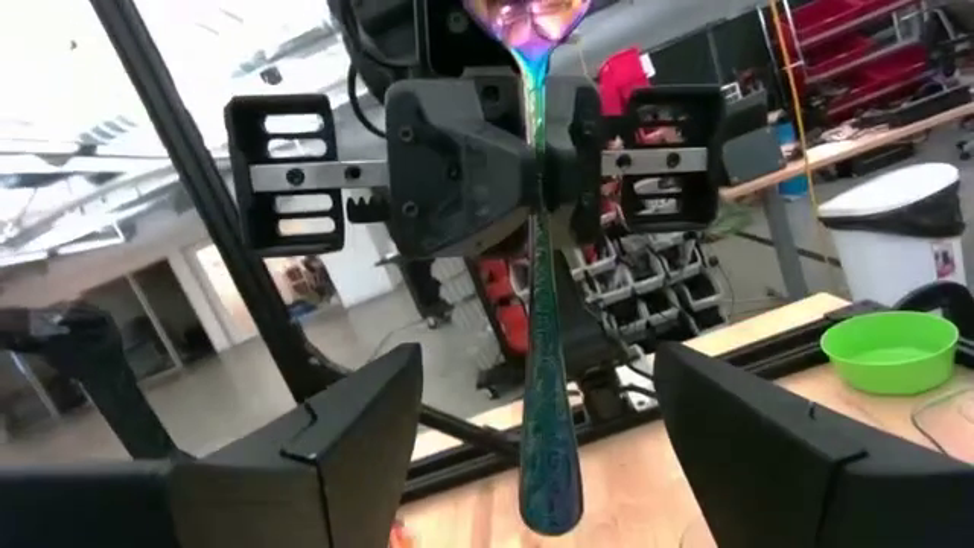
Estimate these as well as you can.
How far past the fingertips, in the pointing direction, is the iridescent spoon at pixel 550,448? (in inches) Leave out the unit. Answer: 0.2
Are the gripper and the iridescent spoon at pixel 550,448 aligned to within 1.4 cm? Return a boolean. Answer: False
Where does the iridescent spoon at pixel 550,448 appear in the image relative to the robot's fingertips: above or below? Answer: Below
